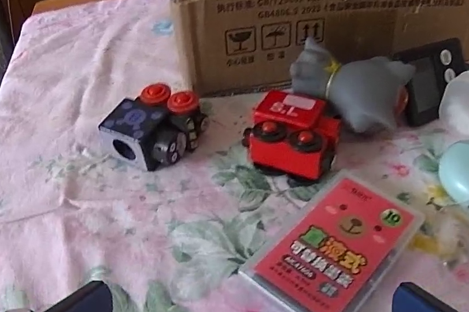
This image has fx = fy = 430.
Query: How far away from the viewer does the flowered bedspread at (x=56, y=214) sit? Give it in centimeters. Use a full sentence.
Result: Along the camera's viewing axis, the flowered bedspread at (x=56, y=214) is 23.0cm out.
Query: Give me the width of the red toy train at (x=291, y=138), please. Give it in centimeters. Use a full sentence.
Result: The red toy train at (x=291, y=138) is approximately 4.9cm in width.
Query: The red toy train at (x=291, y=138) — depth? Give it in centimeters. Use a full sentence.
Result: Measured from the camera, the red toy train at (x=291, y=138) is 22.8cm away.
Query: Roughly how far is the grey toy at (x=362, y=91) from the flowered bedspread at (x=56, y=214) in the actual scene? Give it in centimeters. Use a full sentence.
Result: The segment joining the grey toy at (x=362, y=91) and the flowered bedspread at (x=56, y=214) has a length of 19.3cm.
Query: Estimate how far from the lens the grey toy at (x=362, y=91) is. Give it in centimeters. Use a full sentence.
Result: The grey toy at (x=362, y=91) lies at roughly 24.7cm from the camera.
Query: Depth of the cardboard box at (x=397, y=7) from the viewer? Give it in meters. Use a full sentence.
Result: The camera is separated from the cardboard box at (x=397, y=7) by 0.276m.
